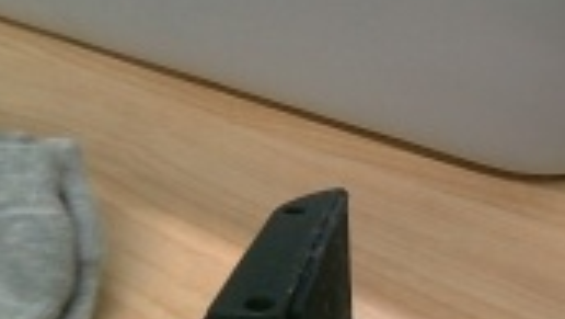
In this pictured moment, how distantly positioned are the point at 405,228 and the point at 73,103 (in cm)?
11.0

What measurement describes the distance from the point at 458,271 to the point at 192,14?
97 mm

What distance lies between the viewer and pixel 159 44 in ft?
0.712

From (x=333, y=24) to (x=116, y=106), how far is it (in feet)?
0.261

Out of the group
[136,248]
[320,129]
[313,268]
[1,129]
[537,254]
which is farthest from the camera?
[1,129]

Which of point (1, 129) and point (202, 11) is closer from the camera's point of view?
point (202, 11)

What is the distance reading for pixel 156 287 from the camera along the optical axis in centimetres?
16.6

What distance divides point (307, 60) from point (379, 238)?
4.9 centimetres

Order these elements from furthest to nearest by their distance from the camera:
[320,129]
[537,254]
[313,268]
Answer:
[320,129] → [537,254] → [313,268]

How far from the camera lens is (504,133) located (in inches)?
6.20

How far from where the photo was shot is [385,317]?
0.482ft

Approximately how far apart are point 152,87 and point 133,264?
69 millimetres

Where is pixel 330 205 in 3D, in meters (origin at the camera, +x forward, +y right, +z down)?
(0.098, 0.007, 0.006)

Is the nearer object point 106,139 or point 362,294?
point 362,294

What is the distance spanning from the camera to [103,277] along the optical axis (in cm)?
17.1

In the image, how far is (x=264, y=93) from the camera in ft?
0.667

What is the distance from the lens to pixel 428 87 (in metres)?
0.162

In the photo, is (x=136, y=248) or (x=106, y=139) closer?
(x=136, y=248)

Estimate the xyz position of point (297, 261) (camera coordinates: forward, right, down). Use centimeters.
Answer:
(8.3, 0.2, 1.2)

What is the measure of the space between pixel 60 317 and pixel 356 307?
0.060 m

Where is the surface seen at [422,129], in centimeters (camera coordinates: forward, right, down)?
(17.4, 3.4, -0.7)

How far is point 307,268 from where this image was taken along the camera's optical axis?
8.2 centimetres

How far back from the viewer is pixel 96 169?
0.660ft
